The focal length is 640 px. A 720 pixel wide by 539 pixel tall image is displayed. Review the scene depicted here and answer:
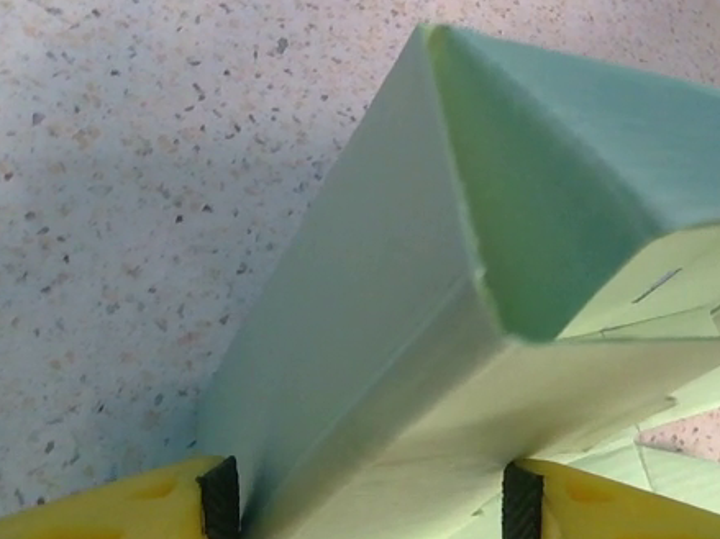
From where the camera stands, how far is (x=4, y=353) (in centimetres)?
12.8

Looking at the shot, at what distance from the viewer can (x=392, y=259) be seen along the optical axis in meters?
0.073

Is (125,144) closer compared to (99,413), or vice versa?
(99,413)

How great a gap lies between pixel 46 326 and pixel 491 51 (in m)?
0.110

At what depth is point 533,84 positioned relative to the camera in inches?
2.51

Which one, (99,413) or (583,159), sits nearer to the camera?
(583,159)

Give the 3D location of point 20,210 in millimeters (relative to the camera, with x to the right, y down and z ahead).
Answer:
(-75, -13, 140)

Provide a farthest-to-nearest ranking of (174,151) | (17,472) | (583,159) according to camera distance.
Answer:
(174,151)
(17,472)
(583,159)

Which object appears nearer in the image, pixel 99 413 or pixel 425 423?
pixel 425 423

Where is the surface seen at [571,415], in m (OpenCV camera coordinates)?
(0.027, 0.019, 0.082)

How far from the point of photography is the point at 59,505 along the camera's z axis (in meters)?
0.074

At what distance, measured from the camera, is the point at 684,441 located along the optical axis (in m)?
0.231

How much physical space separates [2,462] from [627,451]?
18.3 cm

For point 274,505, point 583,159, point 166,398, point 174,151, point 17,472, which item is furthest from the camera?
point 174,151

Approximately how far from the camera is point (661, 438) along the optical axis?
225 mm

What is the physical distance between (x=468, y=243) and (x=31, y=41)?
14.5 cm

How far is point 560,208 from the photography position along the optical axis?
2.21 inches

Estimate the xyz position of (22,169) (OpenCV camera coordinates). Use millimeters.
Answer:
(-77, -23, 144)

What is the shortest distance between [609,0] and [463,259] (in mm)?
354

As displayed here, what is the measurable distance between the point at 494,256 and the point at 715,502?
217 millimetres

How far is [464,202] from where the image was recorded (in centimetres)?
6.3

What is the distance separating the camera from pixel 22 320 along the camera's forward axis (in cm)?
13.1

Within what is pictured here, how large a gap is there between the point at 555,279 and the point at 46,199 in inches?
4.96
